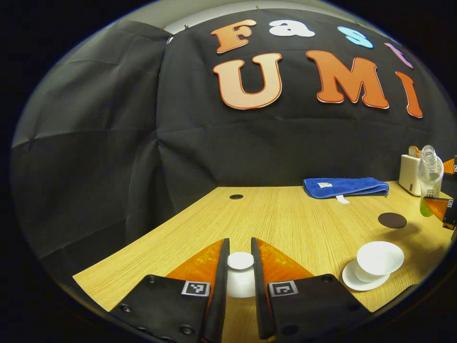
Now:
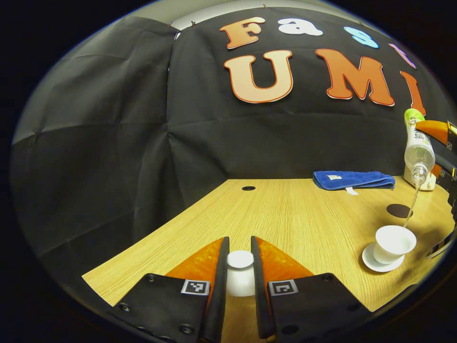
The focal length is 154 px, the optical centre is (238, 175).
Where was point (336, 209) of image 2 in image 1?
[323, 220]
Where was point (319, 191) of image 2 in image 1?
[308, 200]
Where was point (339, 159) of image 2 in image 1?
[331, 166]
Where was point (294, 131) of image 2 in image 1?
[283, 137]
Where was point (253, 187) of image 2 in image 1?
[241, 195]
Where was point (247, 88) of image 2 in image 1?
[235, 94]
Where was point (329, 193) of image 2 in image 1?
[318, 201]
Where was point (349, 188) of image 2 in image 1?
[339, 196]
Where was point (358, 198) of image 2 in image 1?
[348, 207]
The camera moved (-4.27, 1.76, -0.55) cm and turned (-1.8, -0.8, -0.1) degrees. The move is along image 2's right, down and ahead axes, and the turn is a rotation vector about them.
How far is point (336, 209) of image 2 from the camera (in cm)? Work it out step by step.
In image 1: (323, 220)
Lens distortion: too large to triangulate
Depth by eye: about 37.5 cm
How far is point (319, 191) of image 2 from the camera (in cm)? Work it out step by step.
In image 1: (308, 200)
Lens distortion: too large to triangulate
Depth by eye: about 53.2 cm
